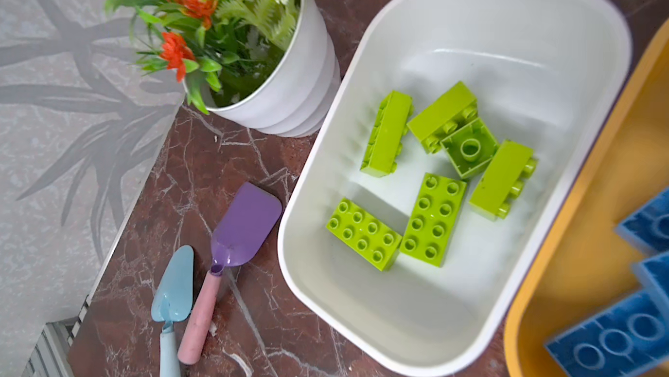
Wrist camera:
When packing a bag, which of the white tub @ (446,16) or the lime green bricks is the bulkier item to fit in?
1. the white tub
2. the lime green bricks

1.

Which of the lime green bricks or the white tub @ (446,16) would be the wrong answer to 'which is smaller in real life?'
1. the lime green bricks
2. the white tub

2.

